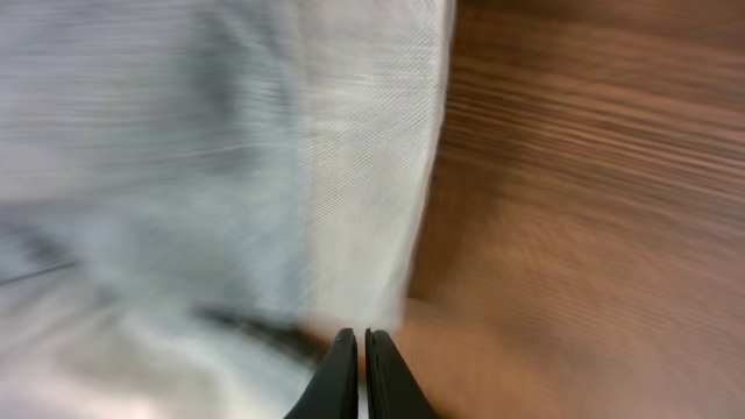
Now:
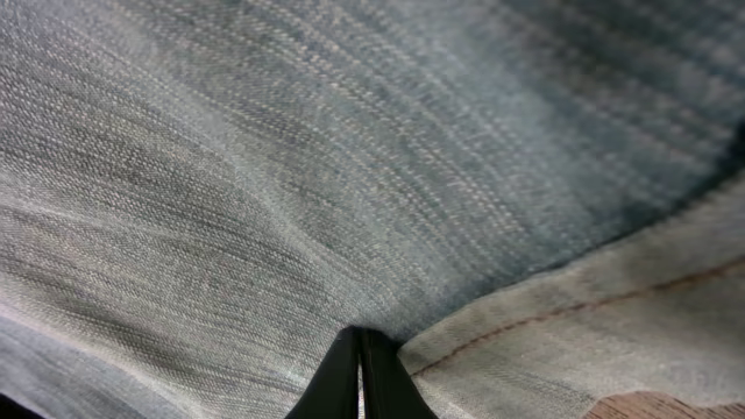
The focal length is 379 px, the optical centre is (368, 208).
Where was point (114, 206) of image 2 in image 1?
out of view
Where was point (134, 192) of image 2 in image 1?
out of view
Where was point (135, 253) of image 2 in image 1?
out of view
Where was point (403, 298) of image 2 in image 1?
out of view
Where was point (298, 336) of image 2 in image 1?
out of view
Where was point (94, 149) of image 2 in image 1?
out of view
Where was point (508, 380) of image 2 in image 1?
out of view
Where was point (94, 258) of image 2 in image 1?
out of view
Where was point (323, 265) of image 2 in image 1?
out of view
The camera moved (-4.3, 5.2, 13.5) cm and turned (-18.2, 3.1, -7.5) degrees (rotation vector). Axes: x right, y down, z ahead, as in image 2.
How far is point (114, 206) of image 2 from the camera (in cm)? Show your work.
In image 1: out of view, so can't triangulate
Depth ≈ 8.8 cm
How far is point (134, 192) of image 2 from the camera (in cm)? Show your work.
In image 1: out of view, so can't triangulate
Depth ≈ 8.6 cm
